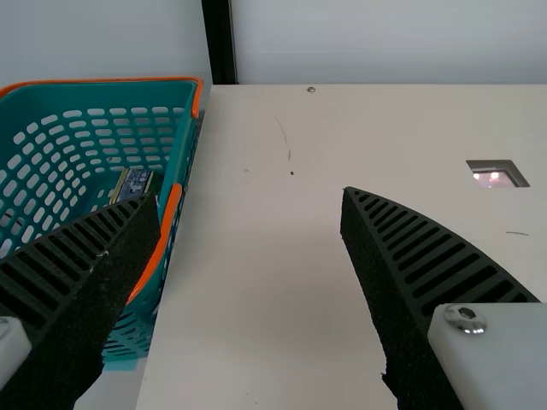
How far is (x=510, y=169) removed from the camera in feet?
1.419

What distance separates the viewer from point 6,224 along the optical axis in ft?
1.368

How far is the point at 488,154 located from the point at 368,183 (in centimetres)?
18.6

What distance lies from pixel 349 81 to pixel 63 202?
529 millimetres

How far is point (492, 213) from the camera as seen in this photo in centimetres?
38.0

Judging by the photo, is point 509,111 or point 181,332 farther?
point 509,111

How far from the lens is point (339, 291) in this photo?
31.4 cm

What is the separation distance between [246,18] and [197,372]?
1.682 ft

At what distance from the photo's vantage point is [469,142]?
1.541 feet

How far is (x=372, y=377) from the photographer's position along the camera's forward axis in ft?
0.868

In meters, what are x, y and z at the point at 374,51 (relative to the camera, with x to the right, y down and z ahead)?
(0.177, -0.260, 0.580)

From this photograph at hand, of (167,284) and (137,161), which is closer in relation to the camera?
(167,284)

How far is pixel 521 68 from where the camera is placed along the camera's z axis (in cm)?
59.9

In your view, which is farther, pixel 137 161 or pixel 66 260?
pixel 137 161

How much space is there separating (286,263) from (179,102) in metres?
0.321

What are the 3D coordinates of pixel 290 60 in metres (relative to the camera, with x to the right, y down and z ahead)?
(0.029, -0.247, 0.589)

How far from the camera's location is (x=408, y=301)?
8.0 cm
